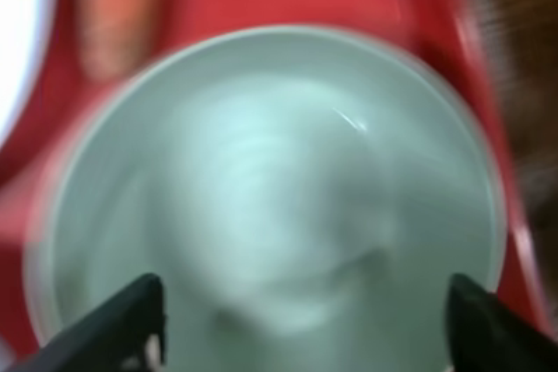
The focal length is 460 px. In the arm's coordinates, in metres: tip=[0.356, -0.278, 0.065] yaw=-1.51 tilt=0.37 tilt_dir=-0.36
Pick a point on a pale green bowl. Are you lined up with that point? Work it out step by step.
Pale green bowl: pixel (279, 192)
Spot straight below the gripper: (276, 213)
Error right in the picture ≈ 0.000 m
Error up in the picture ≈ 0.007 m
Picture right, in the arm's axes = (cos(yaw), sin(yaw)) = (cos(-1.51), sin(-1.51)) = (0.061, -0.998)
Picture up, in the arm's axes = (-sin(yaw), cos(yaw)) = (0.998, 0.061)
Move = error right × picture right + error up × picture up = 0.000 × (0.061, -0.998) + 0.007 × (0.998, 0.061) = (0.007, 0.000) m
Goal = tip + move = (0.356, -0.278) + (0.007, 0.000) = (0.363, -0.278) m
Length of the move = √(0.007² + 0.000²) = 0.007 m
Lined up (within 0.02 m)? 0.007 < 0.02, so yes
